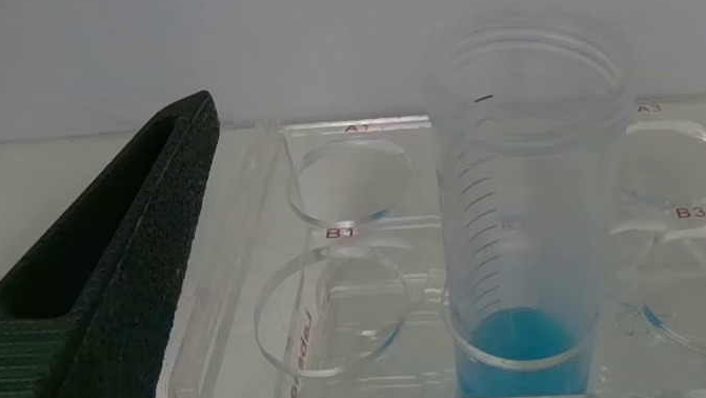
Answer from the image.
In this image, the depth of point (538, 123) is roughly 0.26 m.
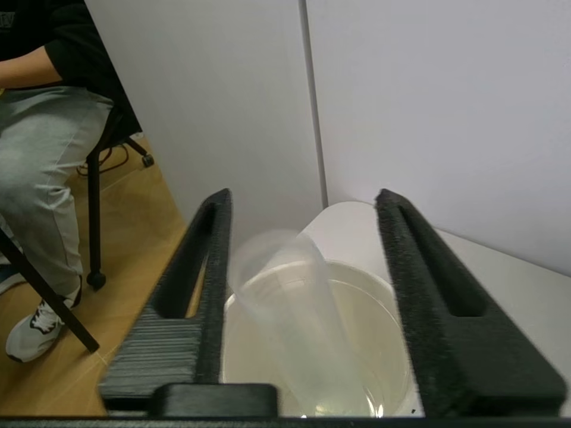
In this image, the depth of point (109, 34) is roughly 0.54 m.
